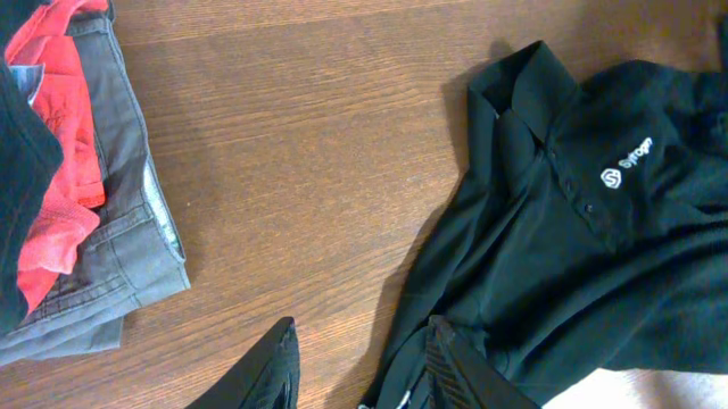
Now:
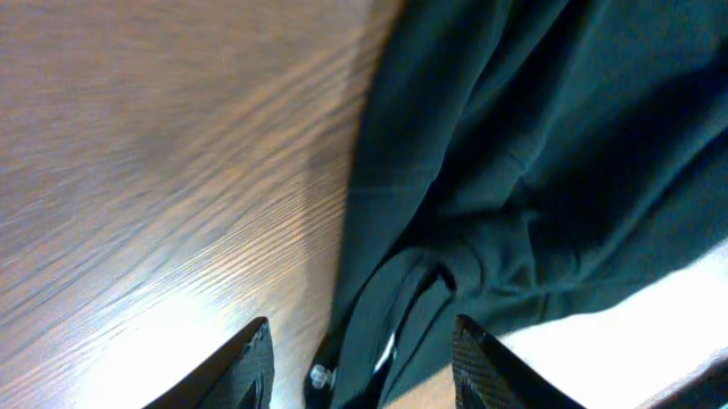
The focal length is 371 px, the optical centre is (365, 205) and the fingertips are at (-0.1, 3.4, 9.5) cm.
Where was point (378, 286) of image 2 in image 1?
[406, 351]
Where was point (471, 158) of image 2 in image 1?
[457, 298]
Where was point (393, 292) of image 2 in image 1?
[413, 360]
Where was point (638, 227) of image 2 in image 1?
[540, 352]
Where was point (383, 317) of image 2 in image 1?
[405, 377]
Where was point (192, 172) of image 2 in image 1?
[341, 277]
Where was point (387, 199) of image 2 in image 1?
[418, 300]
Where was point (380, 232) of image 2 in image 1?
[412, 317]
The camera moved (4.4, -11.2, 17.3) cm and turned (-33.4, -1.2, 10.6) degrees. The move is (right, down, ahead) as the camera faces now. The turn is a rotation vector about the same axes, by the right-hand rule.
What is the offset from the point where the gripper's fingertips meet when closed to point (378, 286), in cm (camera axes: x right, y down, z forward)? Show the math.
Same point in image 1: (406, 351)
Lens distortion: small
Without the rotation = (406, 351) rotated by (33.4, 1.2, -10.6) degrees = (417, 118)
Parallax in y = 118 - 286 = -168 px
Pixels from centre = 118 - 205 = -87 px
Depth = (focal length * move down - pixels from centre * move ahead) / parallax = (371 * (-11.2) - (-87) * 17.3) / (-168) = (-4155.2 - (-1505.1)) / (-168) = -2650.1 / (-168) = 15.8 cm
Right of the camera = (x - centre x) * depth / focal length = (378 - 365) * 15.8 / 371 = 0.6 cm
Down from the camera = (y - centre y) * depth / focal length = (286 - 205) * 15.8 / 371 = 3.4 cm
Offset = (right, down, depth) - fingertips = (0.6, 3.4, 15.8) - (-0.1, 3.4, 9.5) = (0.7, 0.0, 6.3) cm
Between the fingers? no
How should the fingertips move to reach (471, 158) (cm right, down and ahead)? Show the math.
Same point in image 1: (457, 298)
Lens distortion: small
Without the rotation = (457, 298) rotated by (33.4, 1.2, -10.6) degrees = (465, 55)
Parallax in y = 55 - 158 = -103 px
Pixels from centre = 55 - 205 = -150 px
Depth = (focal length * move down - pixels from centre * move ahead) / parallax = (371 * (-11.2) - (-150) * 17.3) / (-103) = (-4155.2 - (-2595)) / (-103) = -1560.2 / (-103) = 15.1 cm
Right of the camera = (x - centre x) * depth / focal length = (471 - 365) * 15.1 / 371 = 4.3 cm
Down from the camera = (y - centre y) * depth / focal length = (158 - 205) * 15.1 / 371 = -1.9 cm
Offset = (right, down, depth) - fingertips = (4.3, -1.9, 15.1) - (-0.1, 3.4, 9.5) = (4.4, -5.3, 5.6) cm
Between the fingers? no
